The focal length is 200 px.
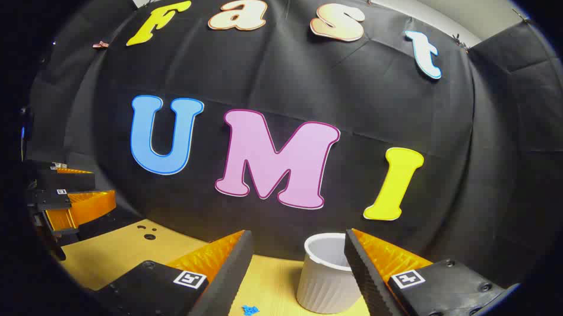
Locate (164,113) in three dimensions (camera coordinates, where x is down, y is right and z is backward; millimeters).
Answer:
(-170, -414, -560)

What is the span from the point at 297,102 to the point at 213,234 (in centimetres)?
62.0

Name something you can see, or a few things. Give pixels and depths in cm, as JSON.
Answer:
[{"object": "white ribbed plastic garbage bin", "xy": [328, 281], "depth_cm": 32.1}]

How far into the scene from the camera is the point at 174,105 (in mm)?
549

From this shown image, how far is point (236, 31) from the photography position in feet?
1.618

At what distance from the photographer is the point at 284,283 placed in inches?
19.57

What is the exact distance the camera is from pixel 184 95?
0.543 metres

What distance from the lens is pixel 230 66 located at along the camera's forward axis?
0.520 meters

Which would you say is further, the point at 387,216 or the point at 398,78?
the point at 387,216

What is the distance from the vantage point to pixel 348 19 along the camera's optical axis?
1.504ft

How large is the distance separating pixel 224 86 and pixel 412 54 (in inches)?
26.75

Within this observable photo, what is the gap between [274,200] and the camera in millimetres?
599

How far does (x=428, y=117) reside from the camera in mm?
509

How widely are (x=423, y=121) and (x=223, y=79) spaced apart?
69.0 centimetres

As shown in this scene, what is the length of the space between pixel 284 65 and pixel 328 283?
66.3cm

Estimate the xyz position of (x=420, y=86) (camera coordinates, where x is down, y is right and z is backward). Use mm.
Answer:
(-283, 483, -492)
